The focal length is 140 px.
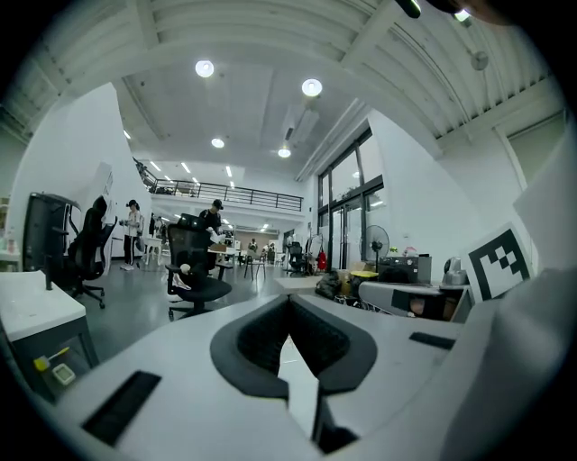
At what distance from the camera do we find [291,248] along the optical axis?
15.381ft

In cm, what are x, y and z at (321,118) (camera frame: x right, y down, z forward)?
(129.0, -401.8, 416.2)

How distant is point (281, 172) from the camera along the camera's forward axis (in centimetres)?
703.9

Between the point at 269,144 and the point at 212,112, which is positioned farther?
the point at 269,144

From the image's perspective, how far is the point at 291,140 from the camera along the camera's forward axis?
5.151 meters

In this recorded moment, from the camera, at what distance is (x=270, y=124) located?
4.762 m

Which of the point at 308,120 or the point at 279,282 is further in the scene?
the point at 308,120

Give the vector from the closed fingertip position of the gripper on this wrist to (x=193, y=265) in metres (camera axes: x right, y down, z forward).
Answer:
(-1.014, 0.356, 1.185)

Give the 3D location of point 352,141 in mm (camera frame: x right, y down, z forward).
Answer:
(2307, -2977, 4013)

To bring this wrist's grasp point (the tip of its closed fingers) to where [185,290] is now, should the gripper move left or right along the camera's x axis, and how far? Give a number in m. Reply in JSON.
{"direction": "left", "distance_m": 0.840}

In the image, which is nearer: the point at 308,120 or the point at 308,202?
the point at 308,120

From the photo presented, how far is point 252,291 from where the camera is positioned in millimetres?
2542

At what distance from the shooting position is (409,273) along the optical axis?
4.208ft

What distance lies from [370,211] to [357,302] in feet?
8.200

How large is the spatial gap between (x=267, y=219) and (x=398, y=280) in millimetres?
6249

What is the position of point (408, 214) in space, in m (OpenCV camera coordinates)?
(2.241, -0.235, 2.009)

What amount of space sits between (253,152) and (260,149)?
37.4cm

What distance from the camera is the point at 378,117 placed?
259.8 cm

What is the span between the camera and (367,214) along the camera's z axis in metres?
3.426

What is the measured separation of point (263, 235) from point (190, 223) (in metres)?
6.690

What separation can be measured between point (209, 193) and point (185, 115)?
12.097 ft

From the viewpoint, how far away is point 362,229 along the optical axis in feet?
11.324

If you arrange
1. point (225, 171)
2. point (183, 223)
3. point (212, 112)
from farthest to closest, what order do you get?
point (225, 171) > point (212, 112) > point (183, 223)

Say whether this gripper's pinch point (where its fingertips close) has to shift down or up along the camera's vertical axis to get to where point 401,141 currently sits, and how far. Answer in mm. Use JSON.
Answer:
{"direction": "up", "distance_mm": 1850}

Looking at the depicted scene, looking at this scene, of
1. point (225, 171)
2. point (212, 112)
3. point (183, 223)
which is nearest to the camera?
point (183, 223)

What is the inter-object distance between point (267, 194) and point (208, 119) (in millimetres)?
4317

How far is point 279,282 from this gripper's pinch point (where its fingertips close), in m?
3.643
